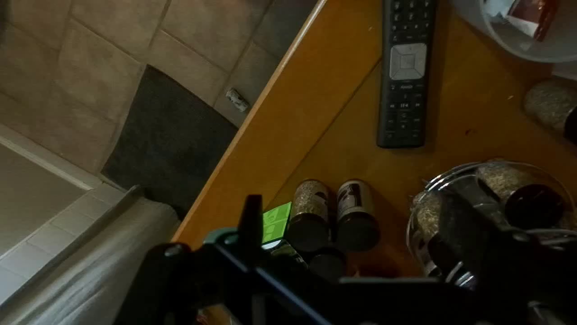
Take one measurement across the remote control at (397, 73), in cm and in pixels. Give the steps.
Real span ≈ 4.6 cm
Edges: (381, 72), (428, 75)
Apparent span = sqrt((428 - 381)^2 + (75 - 72)^2) = 47 px
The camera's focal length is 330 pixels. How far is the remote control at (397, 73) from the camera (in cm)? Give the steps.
Distance from the camera = focal length * real span / apparent span = 330 * 4.6 / 47 = 32.3 cm
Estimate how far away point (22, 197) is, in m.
1.34
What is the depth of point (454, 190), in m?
0.40
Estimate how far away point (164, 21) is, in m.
1.20
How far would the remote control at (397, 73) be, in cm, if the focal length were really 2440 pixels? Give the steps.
Distance from the camera = focal length * real span / apparent span = 2440 * 4.6 / 47 = 238.8 cm
